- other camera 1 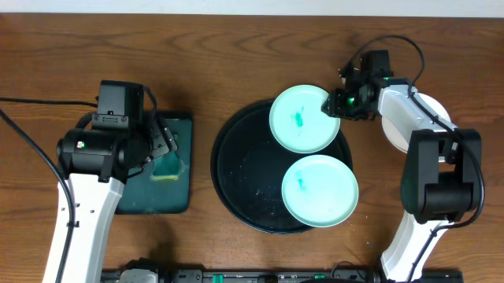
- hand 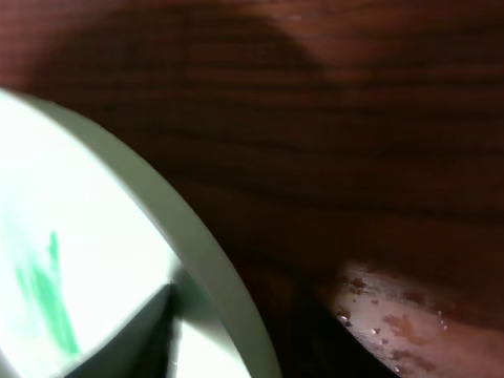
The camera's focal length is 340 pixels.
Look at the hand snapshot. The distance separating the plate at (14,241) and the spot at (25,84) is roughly 6.5 centimetres.
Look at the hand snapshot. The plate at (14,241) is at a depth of 13.1 centimetres.
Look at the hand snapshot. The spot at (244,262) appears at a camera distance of 10.7 centimetres.
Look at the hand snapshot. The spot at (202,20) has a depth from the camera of 10.2 centimetres.
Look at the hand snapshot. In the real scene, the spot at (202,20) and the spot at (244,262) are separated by 7.5 centimetres, point to point.
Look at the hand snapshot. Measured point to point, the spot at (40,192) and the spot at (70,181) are 1.9 centimetres apart.
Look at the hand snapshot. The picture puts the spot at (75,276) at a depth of 11.9 centimetres.
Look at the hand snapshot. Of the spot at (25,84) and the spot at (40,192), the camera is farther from the spot at (25,84).
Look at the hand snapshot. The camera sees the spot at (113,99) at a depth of 11.8 centimetres.
